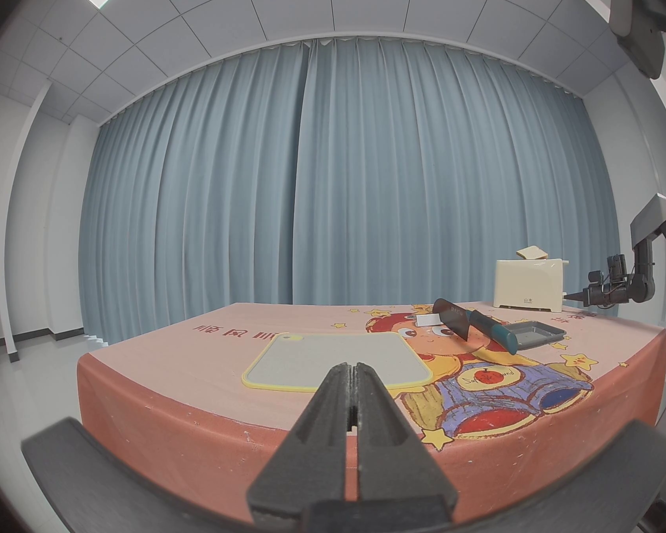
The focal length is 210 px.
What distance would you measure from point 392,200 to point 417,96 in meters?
0.906

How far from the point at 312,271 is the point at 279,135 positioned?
0.974 metres

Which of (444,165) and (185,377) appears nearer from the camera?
(185,377)

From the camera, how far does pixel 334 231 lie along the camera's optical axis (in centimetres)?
120.2

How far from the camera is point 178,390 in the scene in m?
0.201

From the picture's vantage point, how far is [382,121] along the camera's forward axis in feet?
3.900

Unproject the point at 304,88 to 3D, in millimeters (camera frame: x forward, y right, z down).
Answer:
(1246, -233, -1351)

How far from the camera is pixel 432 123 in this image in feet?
3.759

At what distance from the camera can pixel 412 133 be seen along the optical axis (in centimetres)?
117.1

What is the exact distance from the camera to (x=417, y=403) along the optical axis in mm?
193

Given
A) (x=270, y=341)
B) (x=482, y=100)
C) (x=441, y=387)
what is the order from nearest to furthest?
(x=441, y=387) < (x=270, y=341) < (x=482, y=100)

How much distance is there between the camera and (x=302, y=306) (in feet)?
2.421

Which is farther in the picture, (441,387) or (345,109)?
(345,109)

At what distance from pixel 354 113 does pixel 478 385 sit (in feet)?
5.189

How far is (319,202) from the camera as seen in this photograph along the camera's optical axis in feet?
3.987

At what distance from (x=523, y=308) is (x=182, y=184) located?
2.094 metres

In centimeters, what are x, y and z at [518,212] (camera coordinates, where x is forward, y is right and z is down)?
(106.1, 126.2, -36.9)

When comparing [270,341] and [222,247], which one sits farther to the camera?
[222,247]

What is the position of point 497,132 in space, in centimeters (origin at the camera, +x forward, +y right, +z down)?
(103.5, 116.3, -96.5)

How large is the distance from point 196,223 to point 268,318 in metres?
1.161

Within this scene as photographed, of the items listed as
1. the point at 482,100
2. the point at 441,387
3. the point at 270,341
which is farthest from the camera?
the point at 482,100

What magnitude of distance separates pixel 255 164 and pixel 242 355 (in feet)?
4.260

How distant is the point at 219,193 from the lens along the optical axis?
50.78 inches
